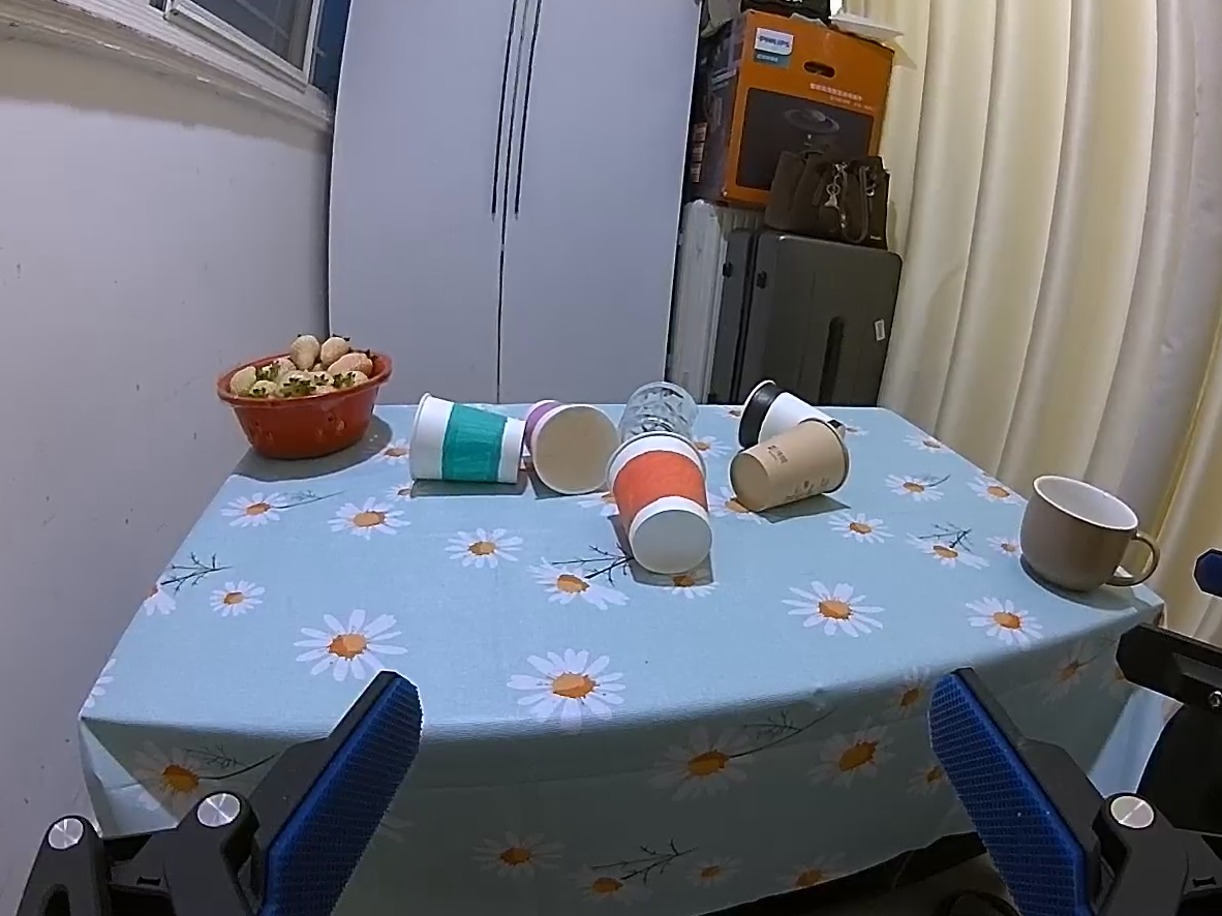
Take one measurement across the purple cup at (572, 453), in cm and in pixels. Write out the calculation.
Actual size ≈ 7.5 cm
Edges: (572, 404), (572, 494)
Size in the image = 494 - 404 = 90 px
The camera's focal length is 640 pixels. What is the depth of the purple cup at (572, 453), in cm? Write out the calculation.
Depth = focal length · actual size / size in the image = 640 · 7.5 / 90 = 53.3 cm
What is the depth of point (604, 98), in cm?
151.9
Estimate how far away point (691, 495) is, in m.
0.43
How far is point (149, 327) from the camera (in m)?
0.65
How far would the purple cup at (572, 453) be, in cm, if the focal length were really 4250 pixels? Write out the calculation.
Depth = focal length · actual size / size in the image = 4250 · 7.5 / 90 = 354.2 cm
